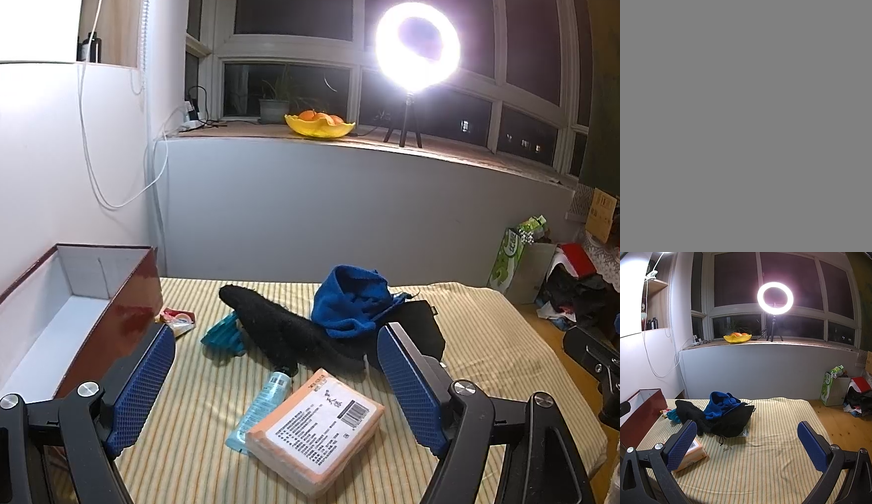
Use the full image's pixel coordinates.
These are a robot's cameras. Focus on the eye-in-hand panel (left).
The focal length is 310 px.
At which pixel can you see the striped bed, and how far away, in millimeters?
(193, 456), 235 millimeters

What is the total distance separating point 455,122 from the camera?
4.850ft

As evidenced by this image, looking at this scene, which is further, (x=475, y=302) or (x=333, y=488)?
(x=475, y=302)

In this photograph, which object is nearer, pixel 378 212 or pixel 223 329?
pixel 223 329

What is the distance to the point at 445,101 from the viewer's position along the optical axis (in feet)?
4.66

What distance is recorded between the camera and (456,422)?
6.8 cm

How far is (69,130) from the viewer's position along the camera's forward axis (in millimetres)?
370

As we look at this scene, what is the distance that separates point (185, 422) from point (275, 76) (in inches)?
57.54

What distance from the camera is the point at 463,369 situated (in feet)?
1.20

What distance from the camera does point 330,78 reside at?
1338 mm

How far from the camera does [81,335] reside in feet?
1.13

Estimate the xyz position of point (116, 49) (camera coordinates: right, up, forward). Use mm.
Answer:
(-490, 534, 551)

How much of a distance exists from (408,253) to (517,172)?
53.5cm

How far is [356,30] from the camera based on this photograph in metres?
1.21

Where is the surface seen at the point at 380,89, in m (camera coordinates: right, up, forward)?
(0.376, 0.811, 1.369)

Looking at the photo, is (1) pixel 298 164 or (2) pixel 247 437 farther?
(1) pixel 298 164

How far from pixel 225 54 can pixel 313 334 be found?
1.40 meters

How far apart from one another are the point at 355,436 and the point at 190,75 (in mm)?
1435
